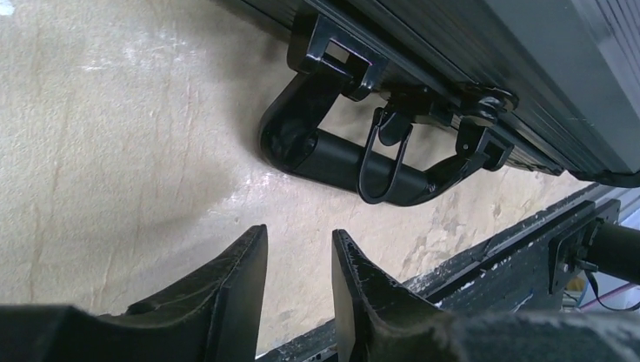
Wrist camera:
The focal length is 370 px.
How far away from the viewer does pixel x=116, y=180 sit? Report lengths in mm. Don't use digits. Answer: one hundred forty-three millimetres
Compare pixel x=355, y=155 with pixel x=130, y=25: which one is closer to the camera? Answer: pixel x=130, y=25
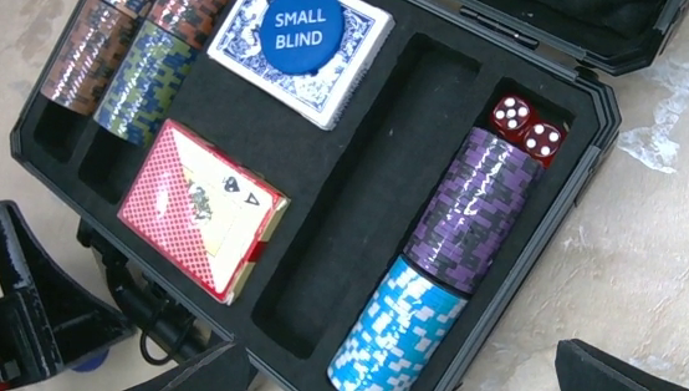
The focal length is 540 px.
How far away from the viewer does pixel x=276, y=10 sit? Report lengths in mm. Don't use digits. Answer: two hundred ninety-eight millimetres
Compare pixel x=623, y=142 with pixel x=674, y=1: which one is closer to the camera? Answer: pixel x=674, y=1
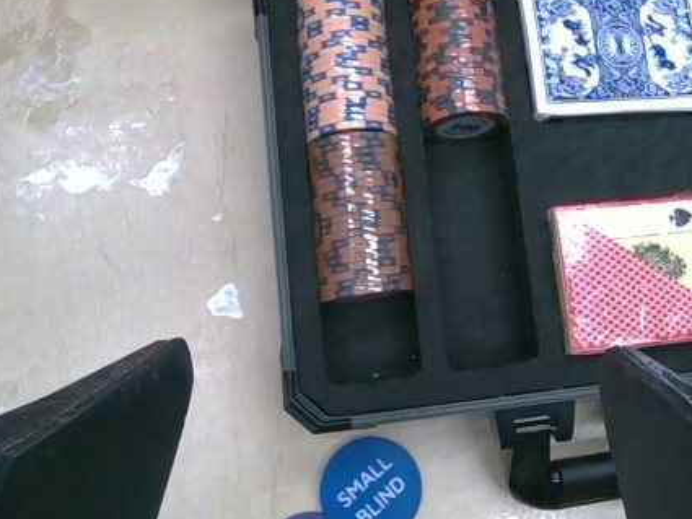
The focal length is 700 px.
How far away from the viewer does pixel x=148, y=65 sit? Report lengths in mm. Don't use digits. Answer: three hundred sixty-one millimetres
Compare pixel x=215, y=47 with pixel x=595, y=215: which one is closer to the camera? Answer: pixel x=595, y=215
